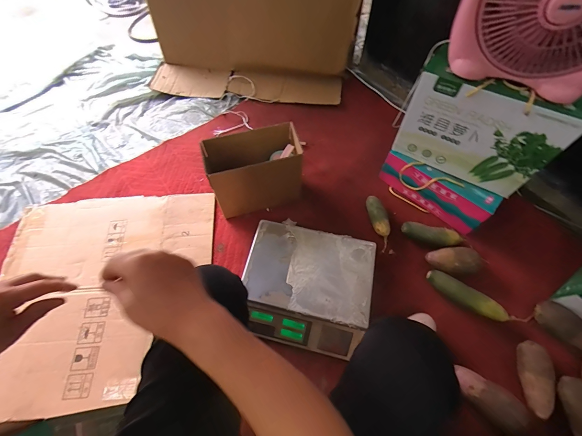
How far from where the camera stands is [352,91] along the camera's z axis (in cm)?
119.3

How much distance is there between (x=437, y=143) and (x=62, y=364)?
117.5cm

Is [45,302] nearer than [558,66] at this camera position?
Yes

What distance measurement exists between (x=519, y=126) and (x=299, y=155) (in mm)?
519

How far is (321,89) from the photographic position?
1217mm

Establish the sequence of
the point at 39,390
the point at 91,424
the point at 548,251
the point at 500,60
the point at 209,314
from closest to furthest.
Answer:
the point at 209,314, the point at 91,424, the point at 500,60, the point at 39,390, the point at 548,251

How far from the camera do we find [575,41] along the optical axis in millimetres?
536

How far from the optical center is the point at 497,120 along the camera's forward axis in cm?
66.0

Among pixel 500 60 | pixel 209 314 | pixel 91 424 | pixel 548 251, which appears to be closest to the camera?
pixel 209 314

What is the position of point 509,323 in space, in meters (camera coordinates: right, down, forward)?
(0.567, 0.273, 0.725)

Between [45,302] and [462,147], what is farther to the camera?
[462,147]

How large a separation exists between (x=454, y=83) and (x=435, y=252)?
17.41 inches

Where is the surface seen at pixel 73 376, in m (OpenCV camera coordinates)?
(-0.560, 0.409, 0.720)

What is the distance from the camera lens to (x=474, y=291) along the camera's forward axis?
74.2 cm

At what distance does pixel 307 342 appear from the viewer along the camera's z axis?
2.378 ft

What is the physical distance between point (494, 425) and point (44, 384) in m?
1.074

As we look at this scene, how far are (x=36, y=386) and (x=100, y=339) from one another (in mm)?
169

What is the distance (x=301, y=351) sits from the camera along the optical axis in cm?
73.5

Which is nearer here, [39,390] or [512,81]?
[512,81]

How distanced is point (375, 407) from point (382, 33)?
1.362 m

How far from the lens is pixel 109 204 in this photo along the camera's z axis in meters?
0.979

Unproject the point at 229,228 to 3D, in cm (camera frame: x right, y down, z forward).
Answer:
(-20.4, 3.4, 92.1)

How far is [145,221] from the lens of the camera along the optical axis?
93.7 cm
